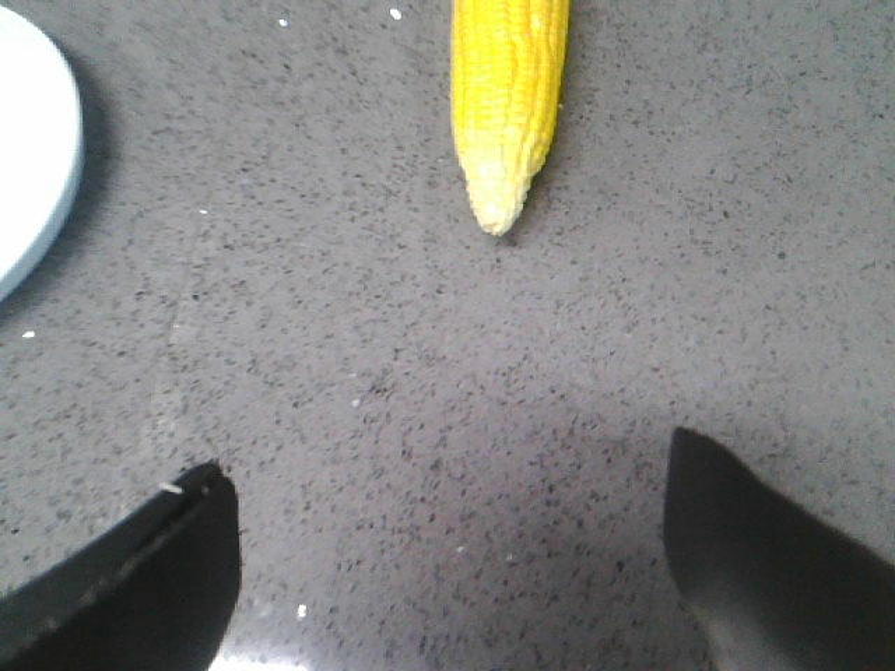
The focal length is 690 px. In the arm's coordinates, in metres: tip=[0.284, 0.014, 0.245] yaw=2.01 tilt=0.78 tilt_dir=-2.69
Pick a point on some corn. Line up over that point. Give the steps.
Corn: pixel (508, 42)
Going straight down, the gripper lands at: (468, 569)
Offset right in the picture ≈ 0.023 m
Offset up in the picture ≈ 0.187 m
Picture right, in the arm's axes = (cos(yaw), sin(yaw)) = (cos(2.01), sin(2.01)) = (-0.425, 0.905)
Picture up, in the arm's axes = (-sin(yaw), cos(yaw)) = (-0.905, -0.425)
Move = offset right × picture right + offset up × picture up = 0.023 × (-0.425, 0.905) + 0.187 × (-0.905, -0.425) = (-0.179, -0.059) m
New position = tip + move = (0.284, 0.014) + (-0.179, -0.059) = (0.105, -0.045) m
Distance to move = √((-0.179)² + (-0.059)²) = 0.188 m
Lined up before moving (within 0.02 m)? 0.188 ≥ 0.02, so no
